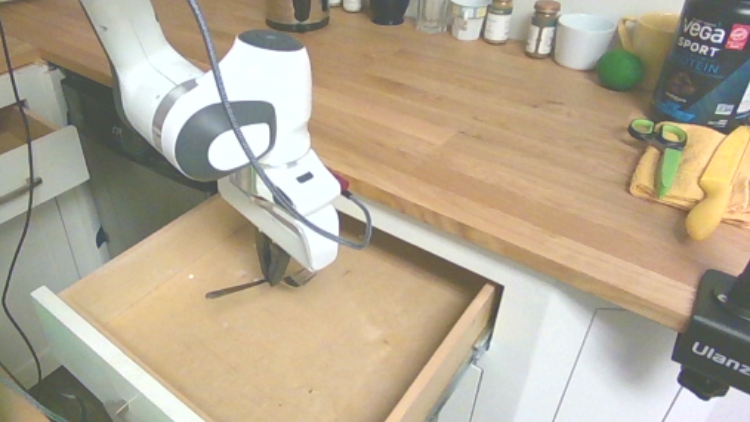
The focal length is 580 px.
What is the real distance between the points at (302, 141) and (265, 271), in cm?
22.0
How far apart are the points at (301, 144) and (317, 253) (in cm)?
12.3
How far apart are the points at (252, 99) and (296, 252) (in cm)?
20.4
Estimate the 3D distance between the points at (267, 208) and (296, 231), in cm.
5.6
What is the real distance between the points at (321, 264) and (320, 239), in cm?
3.5
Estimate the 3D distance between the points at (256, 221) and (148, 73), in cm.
23.2
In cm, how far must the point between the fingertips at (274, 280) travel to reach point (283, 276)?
1.7
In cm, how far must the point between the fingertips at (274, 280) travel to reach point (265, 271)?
2.2
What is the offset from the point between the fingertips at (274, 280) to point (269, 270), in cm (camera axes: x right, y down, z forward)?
-0.5, -1.9, -2.4
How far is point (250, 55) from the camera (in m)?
0.568
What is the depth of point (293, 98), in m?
0.595
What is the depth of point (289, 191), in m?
0.623
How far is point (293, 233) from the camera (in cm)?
66.5
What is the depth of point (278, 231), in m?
0.690
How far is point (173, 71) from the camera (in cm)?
59.6
